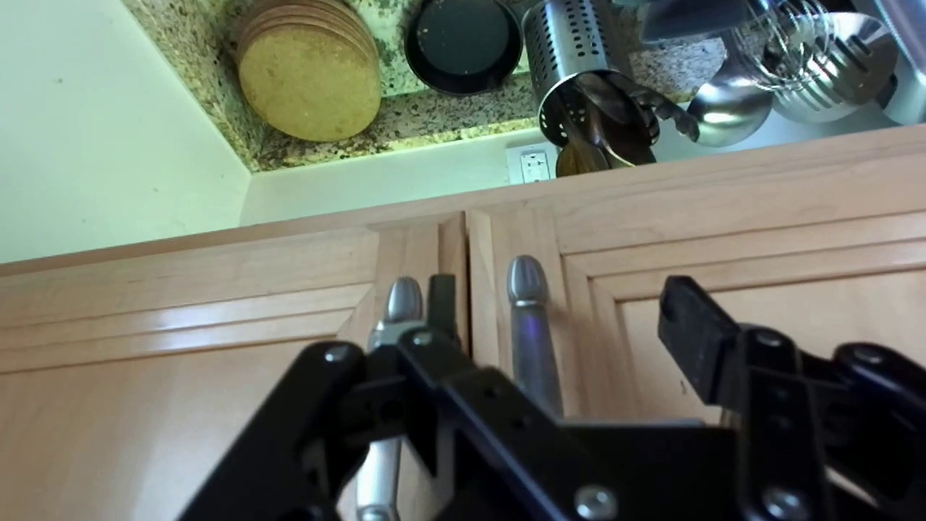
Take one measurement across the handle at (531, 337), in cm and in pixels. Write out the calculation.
Real span ≈ 1.4 cm
Endpoints: (512, 340), (551, 335)
Span in pixels = √((551 − 512)² + (340 − 335)²) = 39 px
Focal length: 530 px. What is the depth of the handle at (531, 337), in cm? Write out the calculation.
Depth = focal length × real span / span in pixels = 530 × 1.4 / 39 = 19.0 cm
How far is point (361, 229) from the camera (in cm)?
25.2
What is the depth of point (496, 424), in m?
0.087
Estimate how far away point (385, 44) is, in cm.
73.5
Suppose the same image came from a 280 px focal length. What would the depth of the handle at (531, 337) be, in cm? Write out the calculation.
Depth = focal length × real span / span in pixels = 280 × 1.4 / 39 = 10.1 cm
